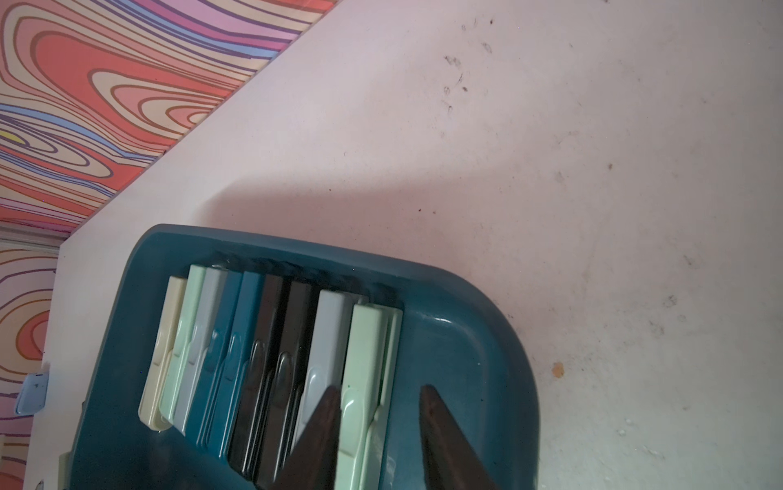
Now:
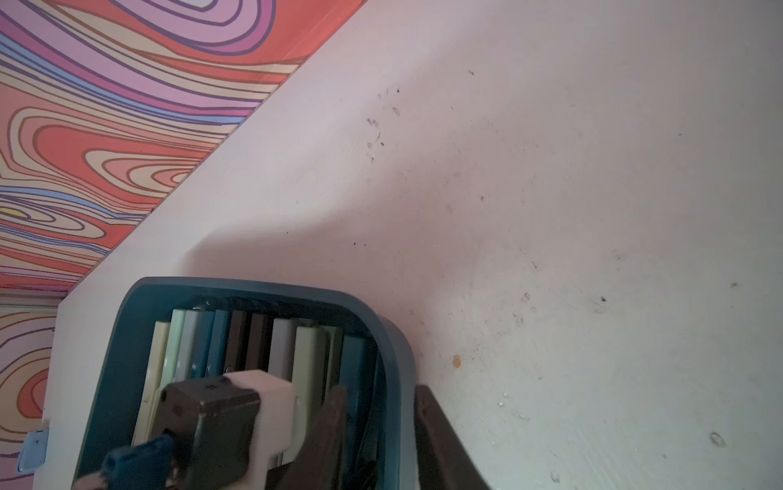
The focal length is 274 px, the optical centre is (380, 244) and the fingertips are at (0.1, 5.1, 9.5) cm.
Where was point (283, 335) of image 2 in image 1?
[333, 312]
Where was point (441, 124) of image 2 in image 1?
[554, 67]
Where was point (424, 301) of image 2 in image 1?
[514, 290]
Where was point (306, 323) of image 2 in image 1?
[357, 299]
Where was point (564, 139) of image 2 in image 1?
[752, 93]
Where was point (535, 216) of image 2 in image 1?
[694, 195]
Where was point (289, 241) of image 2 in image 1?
[333, 200]
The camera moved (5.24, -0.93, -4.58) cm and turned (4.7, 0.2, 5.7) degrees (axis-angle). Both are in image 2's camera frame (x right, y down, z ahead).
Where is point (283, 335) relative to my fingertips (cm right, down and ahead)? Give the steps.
In image 1: (333, 312)
Lens distortion: small
Corrected for the turn = (333, 312) rotated by (-4.7, -0.2, -5.7) degrees = (339, 341)
Disparity in x = 339 − 283 = 56 px
Pixels from centre = 339 − 380 = -41 px
Depth = (focal length × move right − pixels from centre × move ahead) ÷ disparity = (274 × 5.24 − (-41) × (-4.58)) ÷ 56 = (1435.76 − 187.78) ÷ 56 = 1247.98 ÷ 56 = 22.3 cm
Right of the camera ≈ -7.8 cm
Down from the camera ≈ 6.9 cm
From the fingertips = (right, down, depth) − fingertips = (-7.8, 6.9, 22.3) − (0.1, 5.1, 9.5) = (-7.9, 1.8, 12.8) cm
If I closed now, would that point be between the fingertips? no
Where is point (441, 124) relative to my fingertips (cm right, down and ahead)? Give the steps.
In image 1: (554, 67)
Lens distortion: small
Corrected for the turn = (554, 67) rotated by (-4.7, -0.2, -5.7) degrees = (528, 82)
Disparity in x = 528 − 441 = 87 px
Pixels from centre = 528 − 380 = 148 px
Depth = (focal length × move right − pixels from centre × move ahead) ÷ disparity = (274 × 5.24 − 148 × (-4.58)) ÷ 87 = (1435.76 − (-677.84)) ÷ 87 = 2113.6 ÷ 87 = 24.3 cm
Right of the camera ≈ 5.5 cm
Down from the camera ≈ -10.0 cm
From the fingertips = (right, down, depth) − fingertips = (5.5, -10.0, 24.3) − (0.1, 5.1, 9.5) = (5.4, -15.1, 14.8) cm
If I closed now, would that point be between the fingertips? no
